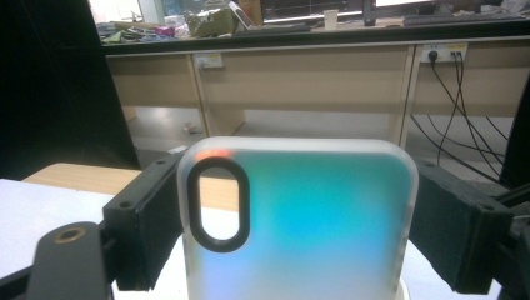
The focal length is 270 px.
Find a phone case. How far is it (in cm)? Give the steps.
Pixel: (300, 219)
Edges: (181, 218), (411, 218)
Apparent span = 411 - 181 = 230 px
Physical span ~ 6.3 cm
Depth = focal length * physical span / apparent span = 270 * 6.3 / 230 = 7.4 cm
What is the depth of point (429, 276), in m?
0.266
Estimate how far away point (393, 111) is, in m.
1.466
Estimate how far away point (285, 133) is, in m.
2.062
